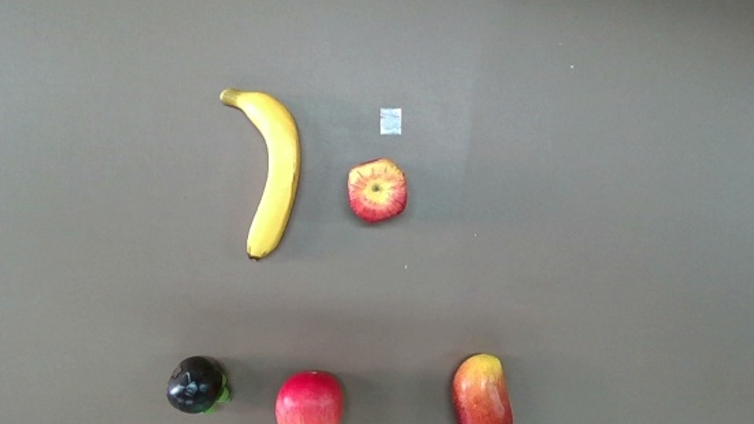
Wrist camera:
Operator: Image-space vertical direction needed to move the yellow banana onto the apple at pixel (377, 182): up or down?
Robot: Down
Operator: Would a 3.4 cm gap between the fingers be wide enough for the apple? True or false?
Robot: False
